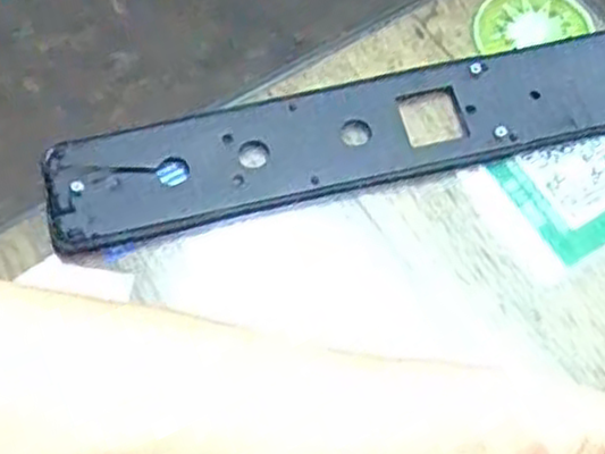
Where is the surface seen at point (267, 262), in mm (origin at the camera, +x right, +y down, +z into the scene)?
(-22, 22, 520)

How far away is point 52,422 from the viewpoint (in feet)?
0.741

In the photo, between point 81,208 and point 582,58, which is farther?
point 582,58

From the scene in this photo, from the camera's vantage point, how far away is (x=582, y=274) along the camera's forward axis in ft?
1.746

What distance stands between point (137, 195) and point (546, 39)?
1.038 ft

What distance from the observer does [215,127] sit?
553mm

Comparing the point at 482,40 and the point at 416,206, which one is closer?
the point at 416,206

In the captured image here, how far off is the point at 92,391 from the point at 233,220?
0.991 feet

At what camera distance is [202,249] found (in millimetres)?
520

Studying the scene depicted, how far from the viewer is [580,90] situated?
58.5cm

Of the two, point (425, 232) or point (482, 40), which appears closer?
point (425, 232)

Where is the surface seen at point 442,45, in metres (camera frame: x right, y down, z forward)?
(0.101, -0.131, 0.613)

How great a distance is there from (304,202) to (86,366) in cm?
31.3

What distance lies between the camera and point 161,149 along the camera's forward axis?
547mm

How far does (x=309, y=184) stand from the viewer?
0.539m

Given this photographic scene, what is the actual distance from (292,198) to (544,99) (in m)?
0.191

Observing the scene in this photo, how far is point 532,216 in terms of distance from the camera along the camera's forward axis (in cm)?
54.8

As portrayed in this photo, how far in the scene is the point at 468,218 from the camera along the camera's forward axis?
54.3cm

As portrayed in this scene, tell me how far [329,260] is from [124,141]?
15.6 cm

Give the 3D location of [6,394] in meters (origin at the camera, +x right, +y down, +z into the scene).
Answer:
(-0.078, 0.044, 0.225)

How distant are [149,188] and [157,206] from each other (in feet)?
0.048
